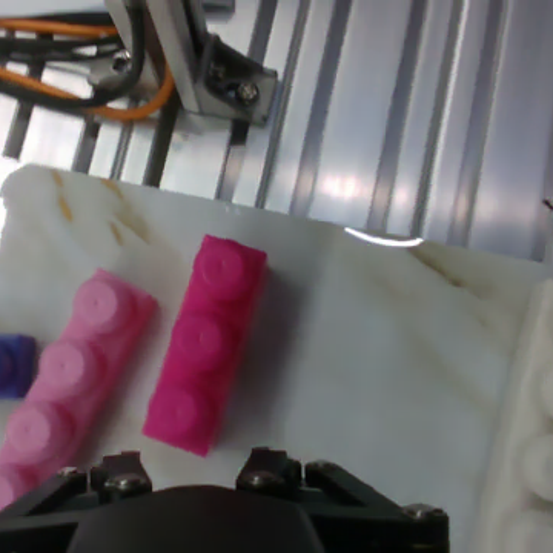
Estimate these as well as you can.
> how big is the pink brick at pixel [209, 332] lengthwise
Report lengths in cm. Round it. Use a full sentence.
The span of the pink brick at pixel [209, 332] along its longest direction is 9cm.
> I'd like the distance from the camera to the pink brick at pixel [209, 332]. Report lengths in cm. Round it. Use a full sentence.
The depth of the pink brick at pixel [209, 332] is 29cm.
